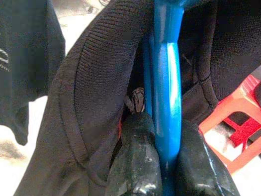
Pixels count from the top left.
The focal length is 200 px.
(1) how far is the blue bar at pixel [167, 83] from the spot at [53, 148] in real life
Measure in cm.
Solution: It's about 8.1 cm.
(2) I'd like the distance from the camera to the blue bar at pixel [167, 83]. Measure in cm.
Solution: The camera is 6.6 cm from the blue bar at pixel [167, 83].
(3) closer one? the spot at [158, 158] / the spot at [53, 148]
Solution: The spot at [158, 158] is closer to the camera.
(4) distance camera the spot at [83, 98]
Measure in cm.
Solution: I'd say 9.4 cm.
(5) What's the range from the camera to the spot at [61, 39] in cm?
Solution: About 43.0 cm from the camera.
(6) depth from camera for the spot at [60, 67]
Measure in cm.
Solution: Maybe 9.5 cm.
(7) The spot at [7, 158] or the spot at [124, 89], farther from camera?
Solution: Probably the spot at [7, 158].
